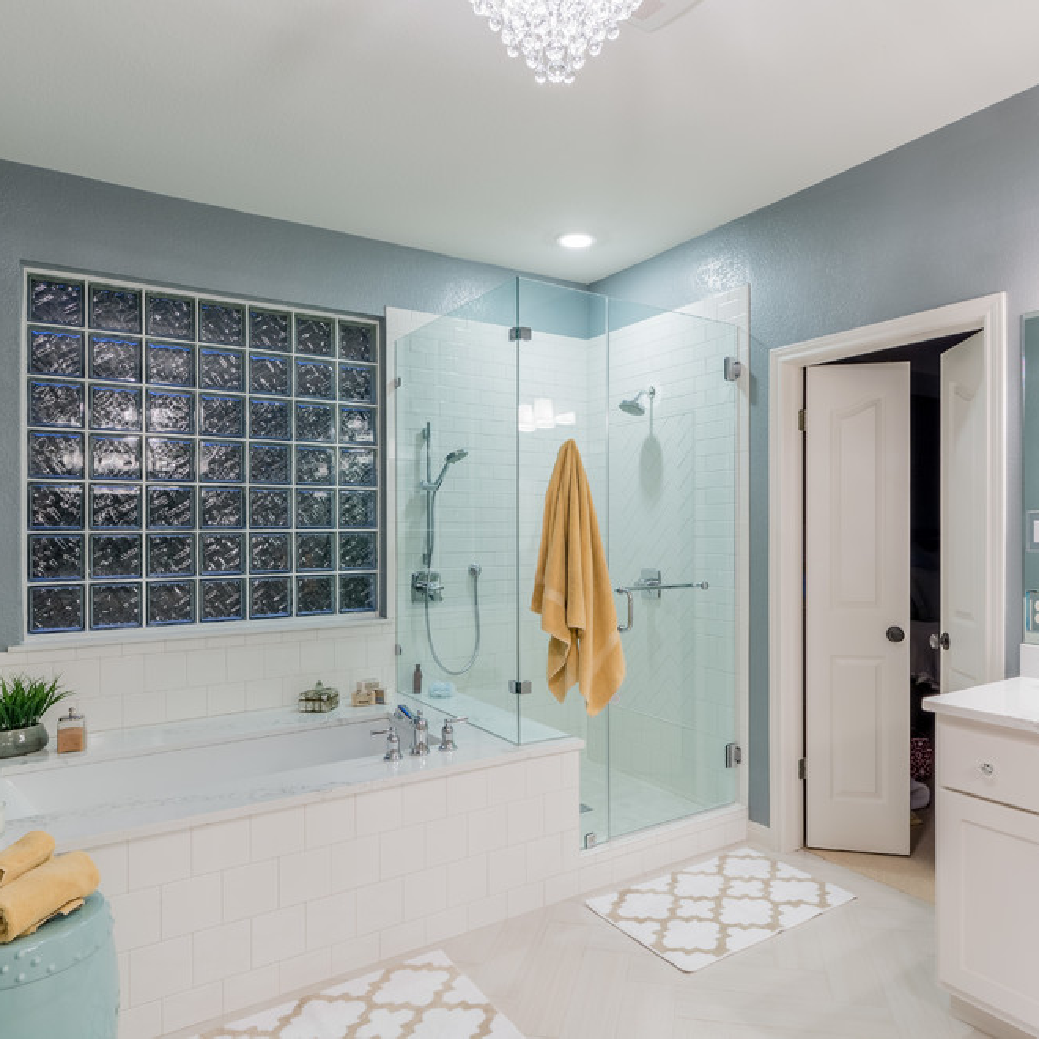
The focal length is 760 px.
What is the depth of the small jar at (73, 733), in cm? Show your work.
Opposite edges: (71, 707), (71, 753)
True span ≈ 16.4 cm
Span in pixels = 753 − 707 = 46 px
Depth = focal length × true span / span in pixels = 760 × 16.4 / 46 = 271.0 cm
